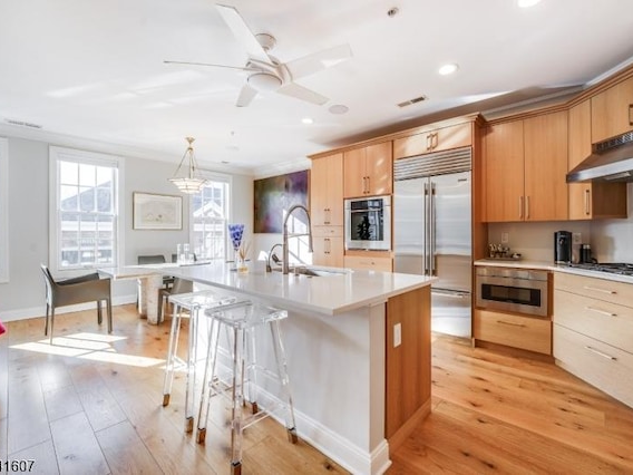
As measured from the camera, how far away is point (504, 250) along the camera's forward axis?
3.38 m

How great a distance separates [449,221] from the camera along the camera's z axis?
3.26m

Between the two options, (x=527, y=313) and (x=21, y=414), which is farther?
(x=527, y=313)

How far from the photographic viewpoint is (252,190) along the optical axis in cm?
709

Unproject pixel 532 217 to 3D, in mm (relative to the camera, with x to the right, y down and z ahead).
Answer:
(2201, -199, 2964)

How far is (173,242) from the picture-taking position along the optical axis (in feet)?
19.2

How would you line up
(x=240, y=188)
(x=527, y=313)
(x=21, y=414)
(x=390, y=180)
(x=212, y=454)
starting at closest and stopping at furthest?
(x=212, y=454)
(x=21, y=414)
(x=527, y=313)
(x=390, y=180)
(x=240, y=188)

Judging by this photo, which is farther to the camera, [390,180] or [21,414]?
[390,180]

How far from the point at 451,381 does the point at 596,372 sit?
108cm

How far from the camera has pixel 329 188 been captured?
460 centimetres

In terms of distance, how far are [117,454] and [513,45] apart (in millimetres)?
3709

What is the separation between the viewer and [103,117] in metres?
3.89

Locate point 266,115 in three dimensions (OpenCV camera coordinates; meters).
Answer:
(-0.59, -1.47, 3.68)

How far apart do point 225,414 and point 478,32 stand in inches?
125

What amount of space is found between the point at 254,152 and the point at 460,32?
158 inches

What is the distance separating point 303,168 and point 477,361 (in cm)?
442

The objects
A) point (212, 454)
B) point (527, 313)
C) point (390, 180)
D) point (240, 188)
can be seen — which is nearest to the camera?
point (212, 454)

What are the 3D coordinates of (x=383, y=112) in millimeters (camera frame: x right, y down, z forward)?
(802, -1477, 3521)

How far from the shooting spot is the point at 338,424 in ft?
5.38

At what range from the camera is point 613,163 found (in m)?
2.15

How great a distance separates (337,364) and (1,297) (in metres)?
5.07

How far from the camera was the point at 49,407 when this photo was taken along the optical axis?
223cm

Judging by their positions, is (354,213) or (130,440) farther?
(354,213)
